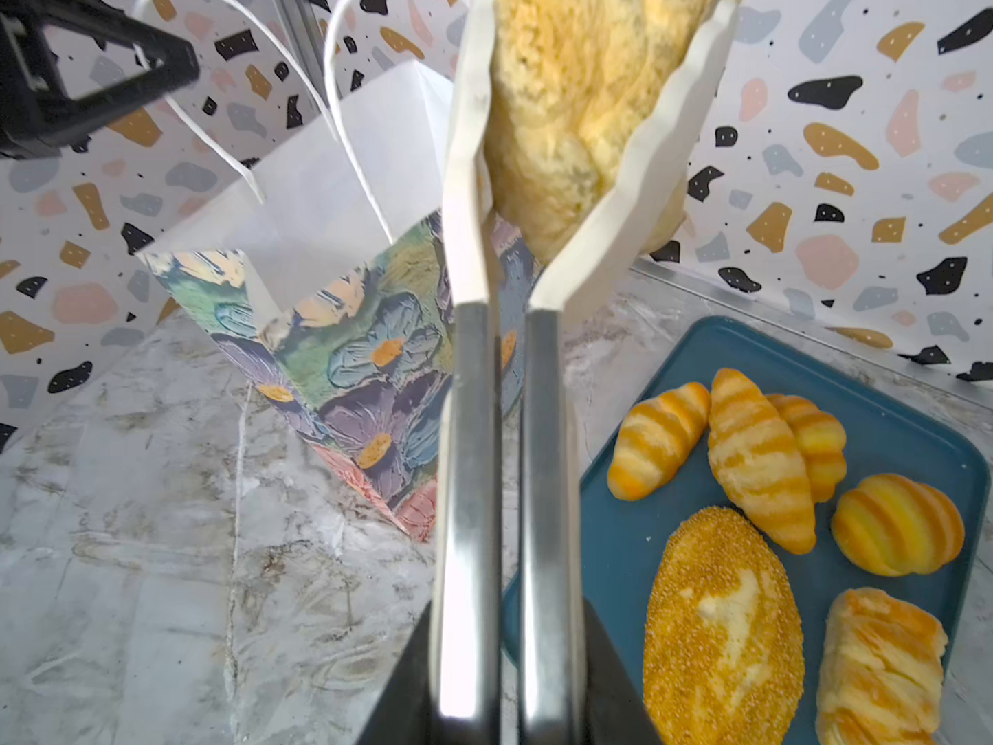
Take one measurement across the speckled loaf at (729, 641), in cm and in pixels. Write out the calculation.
Actual size ≈ 9.9 cm
Edge pixels: (645, 641), (802, 641)
Size in the image = 802 - 645 = 157 px
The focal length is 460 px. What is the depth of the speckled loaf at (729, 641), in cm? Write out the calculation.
Depth = focal length * actual size / size in the image = 460 * 9.9 / 157 = 29.0 cm
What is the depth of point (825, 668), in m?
0.319
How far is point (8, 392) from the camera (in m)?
0.528
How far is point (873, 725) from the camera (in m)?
0.285
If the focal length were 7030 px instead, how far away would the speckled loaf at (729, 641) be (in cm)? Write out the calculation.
Depth = focal length * actual size / size in the image = 7030 * 9.9 / 157 = 443.3 cm
